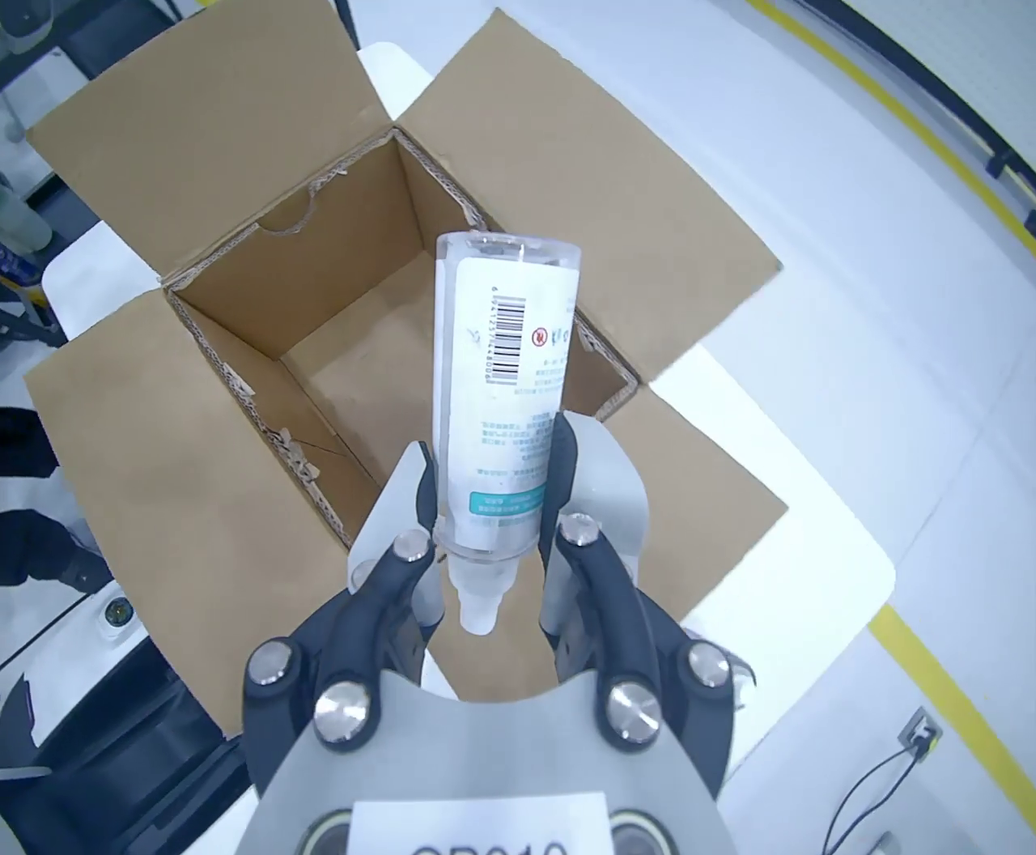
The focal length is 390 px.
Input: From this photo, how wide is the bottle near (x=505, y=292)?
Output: 0.033 m
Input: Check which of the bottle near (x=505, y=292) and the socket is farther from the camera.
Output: the socket
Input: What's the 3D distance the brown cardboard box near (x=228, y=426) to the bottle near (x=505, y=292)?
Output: 0.260 m
